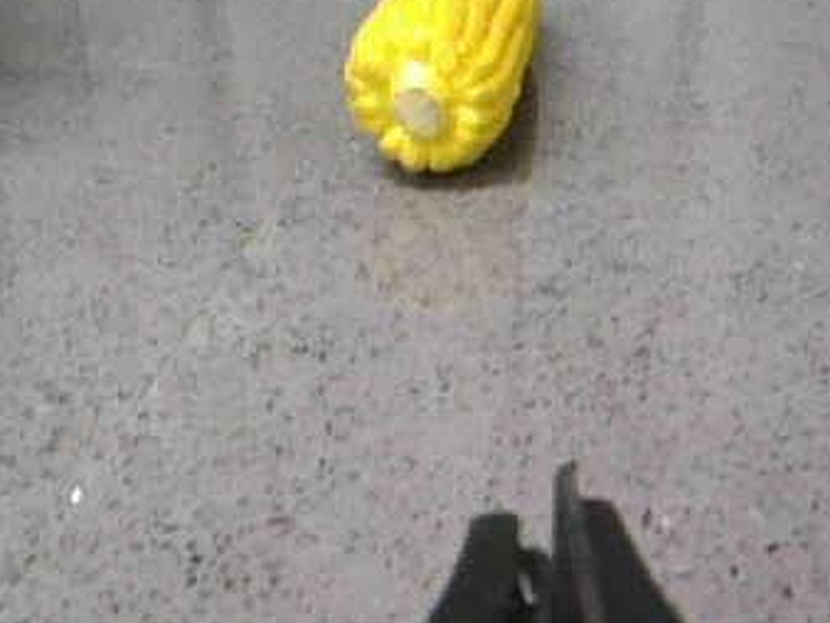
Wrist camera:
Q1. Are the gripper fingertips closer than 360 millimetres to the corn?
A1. yep

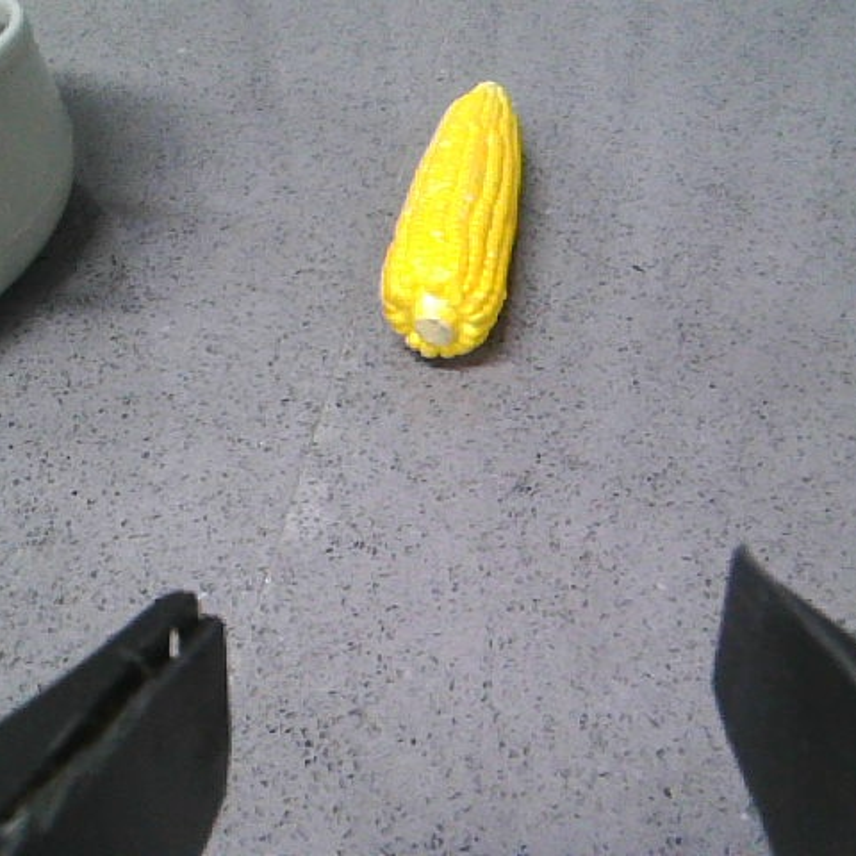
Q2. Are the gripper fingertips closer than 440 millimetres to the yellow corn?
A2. yep

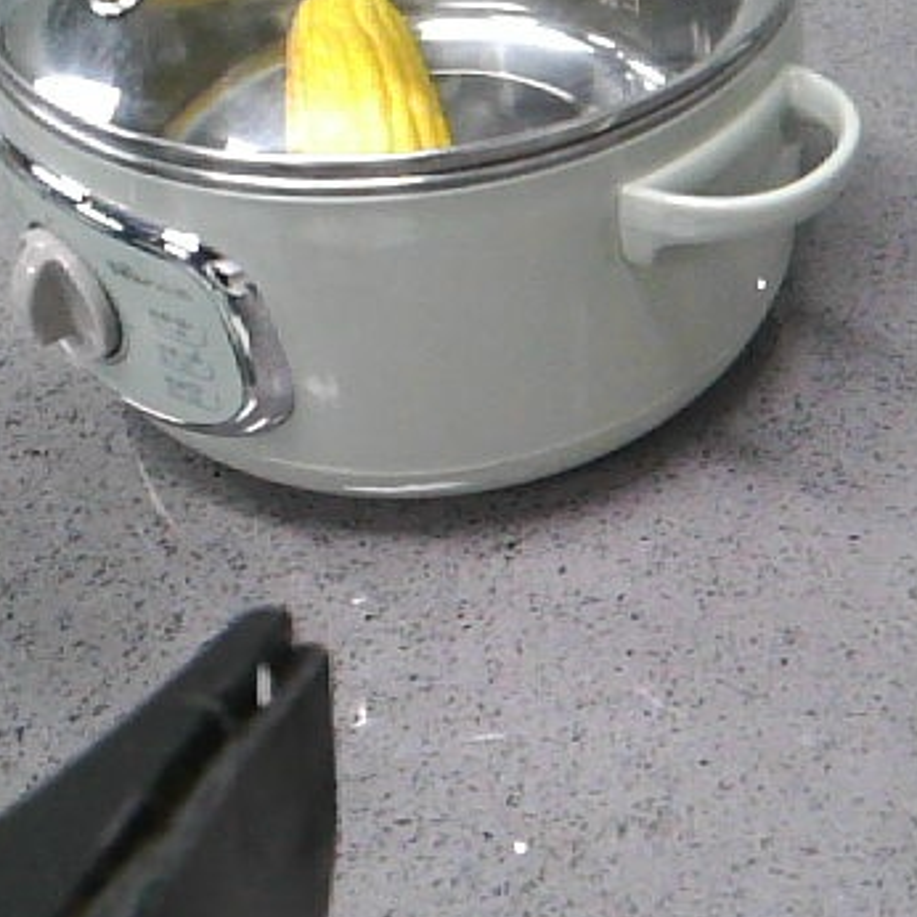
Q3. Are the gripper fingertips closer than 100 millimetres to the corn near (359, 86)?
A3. nope

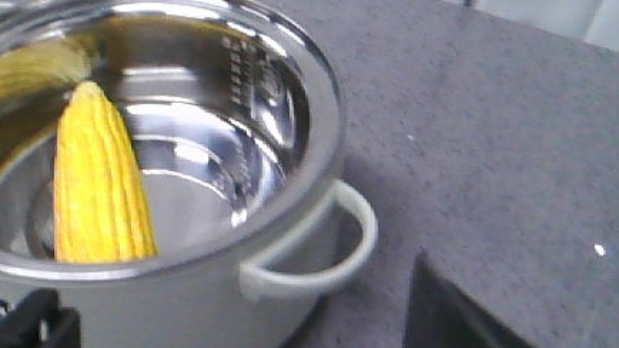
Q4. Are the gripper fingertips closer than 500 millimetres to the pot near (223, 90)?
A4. yep

